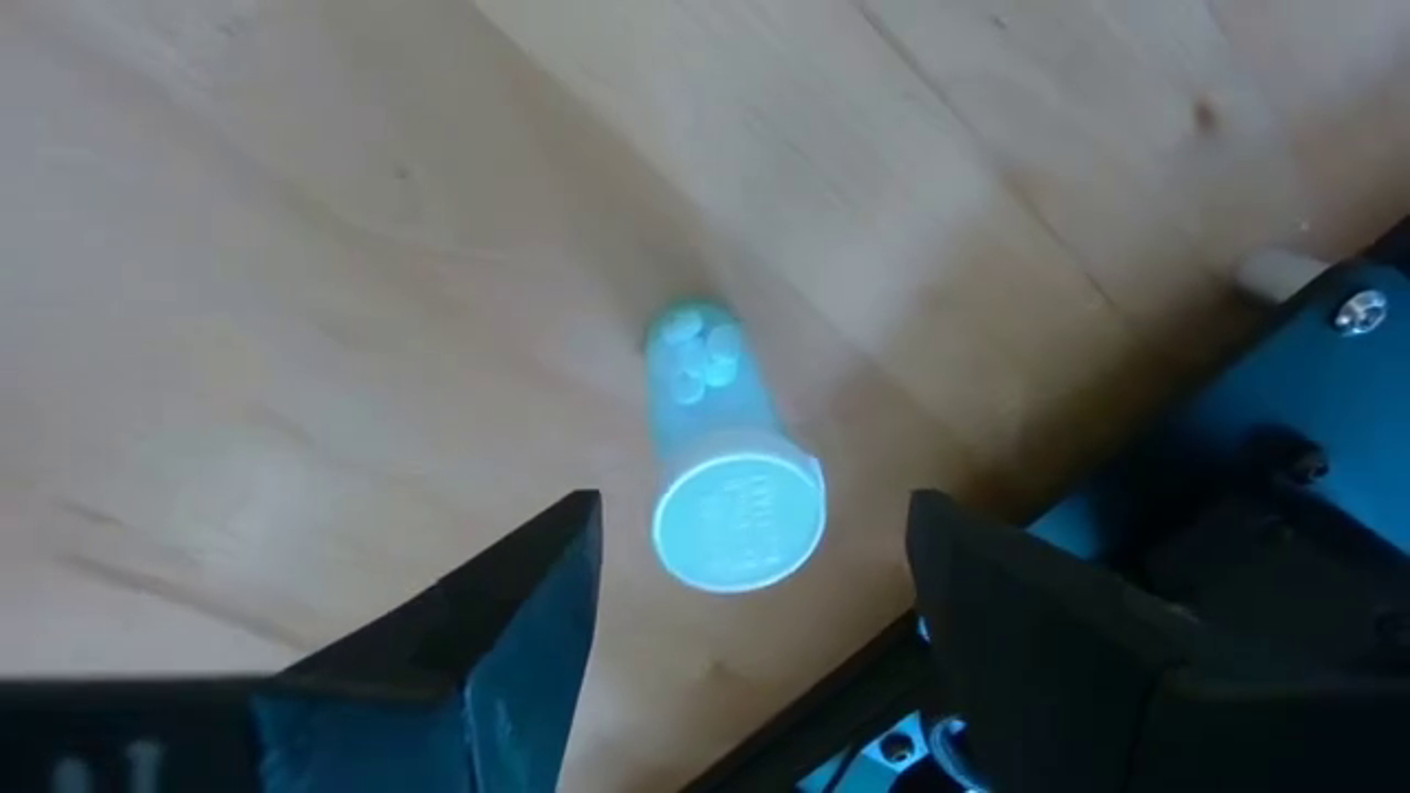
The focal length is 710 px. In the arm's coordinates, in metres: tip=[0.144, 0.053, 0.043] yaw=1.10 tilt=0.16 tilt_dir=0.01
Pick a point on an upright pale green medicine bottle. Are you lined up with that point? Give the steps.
Upright pale green medicine bottle: at (728, 476)
Spot straight below the gripper: (771, 499)
Gap right in the picture ~ -0.007 m
Gap up in the picture ~ 0.004 m
Picture right, in the arm's axes = (cos(yaw), sin(yaw)) = (cos(1.10), sin(1.10)) = (0.454, 0.891)
Picture up, in the arm's axes = (-sin(yaw), cos(yaw)) = (-0.891, 0.454)
Move = gap right * picture right + gap up * picture up = -0.007 * (0.454, 0.891) + 0.004 * (-0.891, 0.454) = (-0.007, -0.004) m
New position = tip + move = (0.144, 0.053) + (-0.007, -0.004) = (0.137, 0.049) m
Length of the move = sqrt((-0.007)**2 + (-0.004)**2) = 0.008 m
Lined up (within 0.02 m)? 0.008 < 0.02, so yes
